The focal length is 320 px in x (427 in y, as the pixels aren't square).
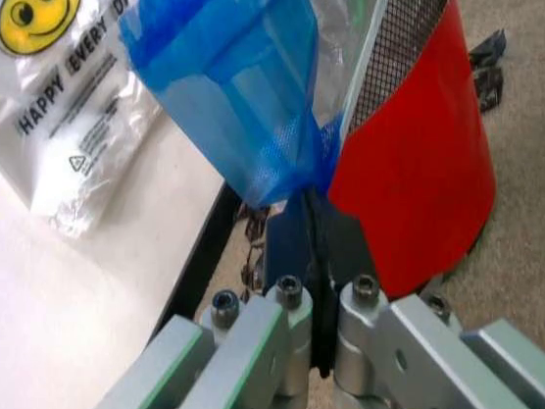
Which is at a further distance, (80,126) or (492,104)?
(80,126)

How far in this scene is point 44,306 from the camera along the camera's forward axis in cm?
38.2

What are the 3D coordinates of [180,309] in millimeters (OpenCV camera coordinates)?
(-143, 123, 497)

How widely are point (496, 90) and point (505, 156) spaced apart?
0.076 meters

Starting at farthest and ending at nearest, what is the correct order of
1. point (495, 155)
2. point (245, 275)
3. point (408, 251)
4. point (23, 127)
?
point (245, 275), point (23, 127), point (495, 155), point (408, 251)

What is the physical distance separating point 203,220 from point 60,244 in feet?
0.677

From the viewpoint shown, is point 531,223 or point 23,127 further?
point 23,127

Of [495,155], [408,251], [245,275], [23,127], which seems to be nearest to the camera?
[408,251]

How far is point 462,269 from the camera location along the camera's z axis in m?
0.273

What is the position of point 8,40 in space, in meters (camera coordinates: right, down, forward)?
(-0.308, -0.143, 0.372)

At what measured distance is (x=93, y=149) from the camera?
411mm

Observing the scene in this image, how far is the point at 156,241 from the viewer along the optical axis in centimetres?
48.3

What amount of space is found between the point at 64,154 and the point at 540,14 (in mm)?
585

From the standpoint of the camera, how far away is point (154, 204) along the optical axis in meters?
0.485

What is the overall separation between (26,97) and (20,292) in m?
0.173

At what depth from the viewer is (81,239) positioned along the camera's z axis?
41.3 centimetres

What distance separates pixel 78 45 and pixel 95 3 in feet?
0.153

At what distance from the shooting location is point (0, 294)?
357 millimetres

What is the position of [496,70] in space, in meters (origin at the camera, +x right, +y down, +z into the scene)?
(0.258, -0.116, 0.357)

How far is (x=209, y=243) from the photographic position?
0.539 metres

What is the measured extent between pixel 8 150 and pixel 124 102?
0.142m

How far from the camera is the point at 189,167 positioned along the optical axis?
1.742 ft
